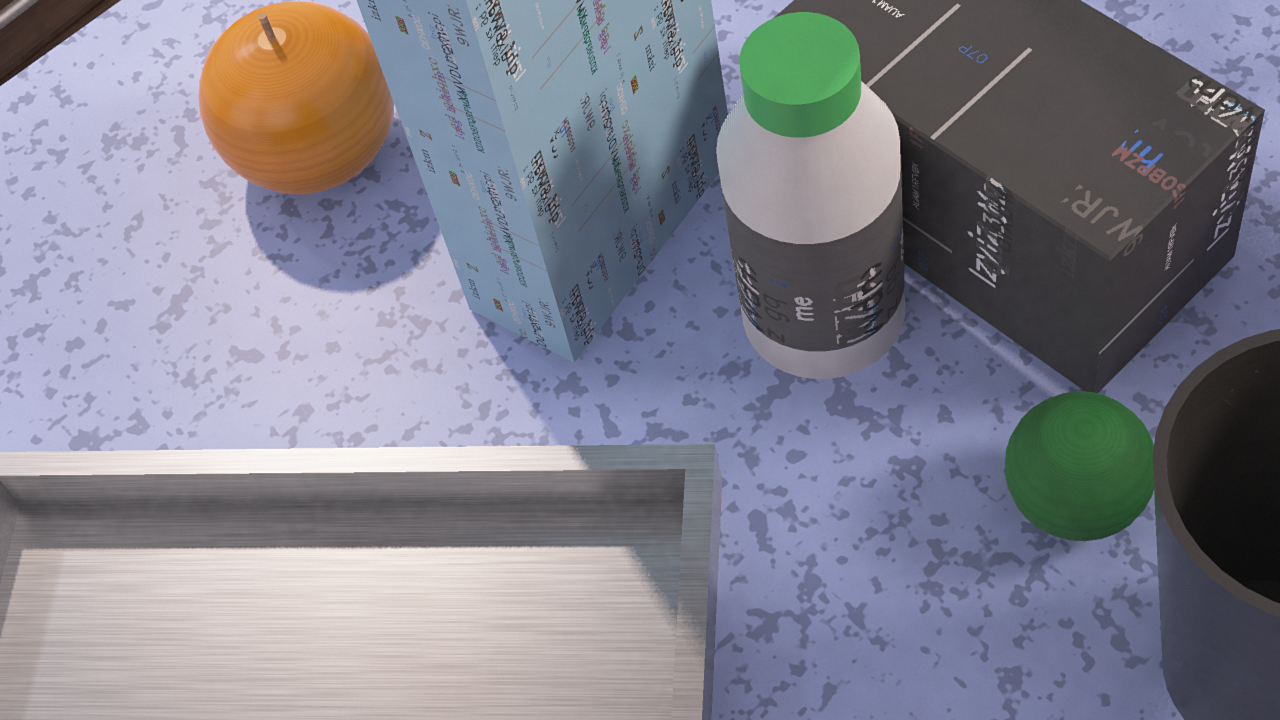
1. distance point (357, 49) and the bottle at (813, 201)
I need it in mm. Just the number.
173
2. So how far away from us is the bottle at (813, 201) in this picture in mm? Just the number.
508
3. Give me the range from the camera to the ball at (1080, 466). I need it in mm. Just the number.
509
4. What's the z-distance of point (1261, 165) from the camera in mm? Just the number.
596
